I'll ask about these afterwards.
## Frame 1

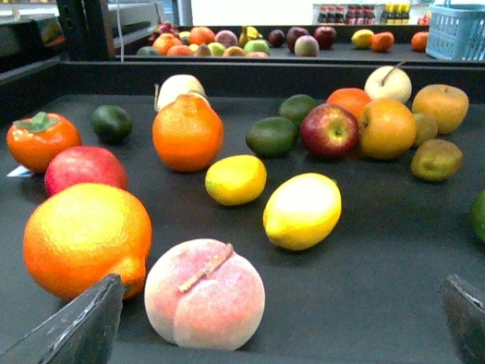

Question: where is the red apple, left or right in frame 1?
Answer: right

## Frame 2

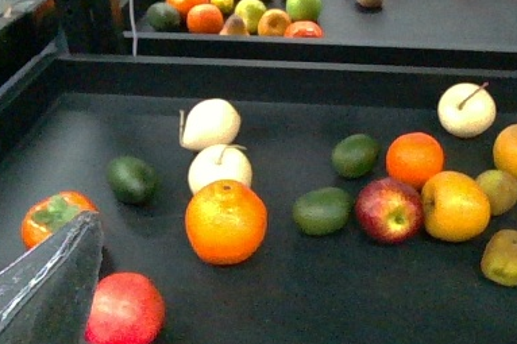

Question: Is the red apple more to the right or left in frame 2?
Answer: left

